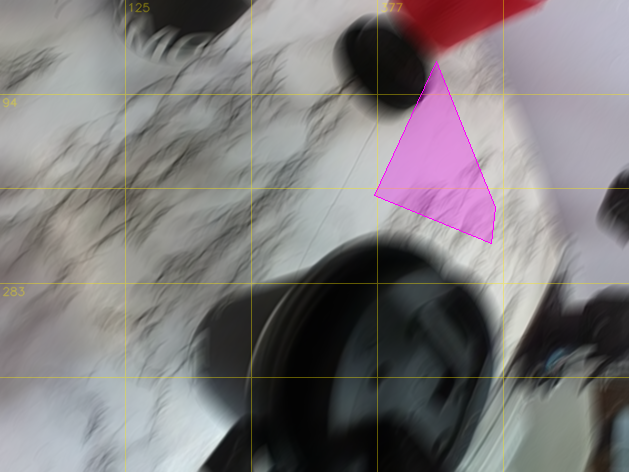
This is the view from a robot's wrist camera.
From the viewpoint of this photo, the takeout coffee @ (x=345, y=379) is 8.0 centimeters away.
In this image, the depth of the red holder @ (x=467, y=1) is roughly 30.0 centimeters.
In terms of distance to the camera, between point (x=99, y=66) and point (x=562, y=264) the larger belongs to point (x=562, y=264).
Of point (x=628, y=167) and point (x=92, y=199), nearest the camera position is point (x=92, y=199).
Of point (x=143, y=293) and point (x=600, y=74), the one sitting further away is point (x=600, y=74).
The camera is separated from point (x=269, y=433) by 7.9 centimeters.
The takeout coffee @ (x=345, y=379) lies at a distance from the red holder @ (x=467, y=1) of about 37.2 centimeters.
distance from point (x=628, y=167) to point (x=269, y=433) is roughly 65.7 centimeters
